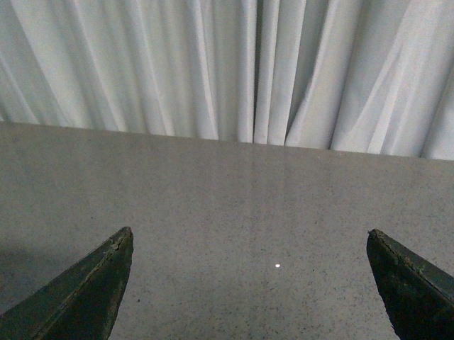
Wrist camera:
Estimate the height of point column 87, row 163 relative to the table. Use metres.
0.000 meters.
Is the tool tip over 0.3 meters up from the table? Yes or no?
No.
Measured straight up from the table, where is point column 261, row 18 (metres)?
0.265 meters.
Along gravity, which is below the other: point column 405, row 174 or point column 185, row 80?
Point column 405, row 174.
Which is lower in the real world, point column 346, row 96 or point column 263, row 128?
Point column 263, row 128.
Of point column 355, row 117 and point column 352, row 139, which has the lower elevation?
Point column 352, row 139.
